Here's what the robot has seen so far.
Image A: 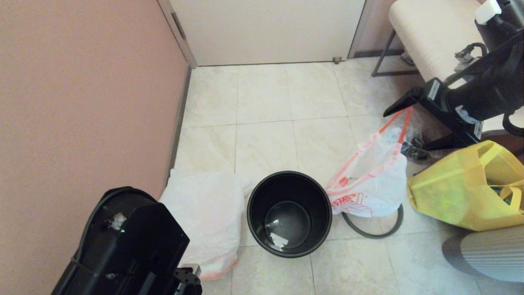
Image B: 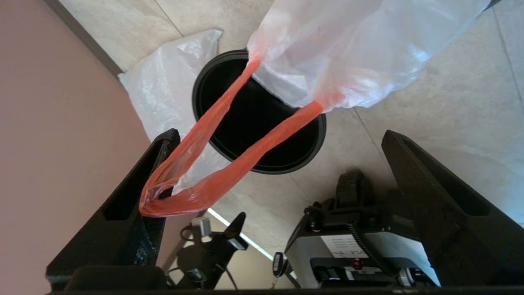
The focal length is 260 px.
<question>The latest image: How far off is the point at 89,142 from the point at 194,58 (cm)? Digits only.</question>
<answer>39.9</answer>
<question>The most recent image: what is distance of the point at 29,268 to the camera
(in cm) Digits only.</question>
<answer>57.7</answer>
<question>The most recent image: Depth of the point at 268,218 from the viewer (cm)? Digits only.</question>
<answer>108.7</answer>
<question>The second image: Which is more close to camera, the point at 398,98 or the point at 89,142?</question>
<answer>point at 398,98</answer>
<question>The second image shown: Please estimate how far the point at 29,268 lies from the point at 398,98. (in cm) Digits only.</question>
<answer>91.7</answer>
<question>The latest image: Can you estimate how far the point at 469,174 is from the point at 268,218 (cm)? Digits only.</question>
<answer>69.3</answer>
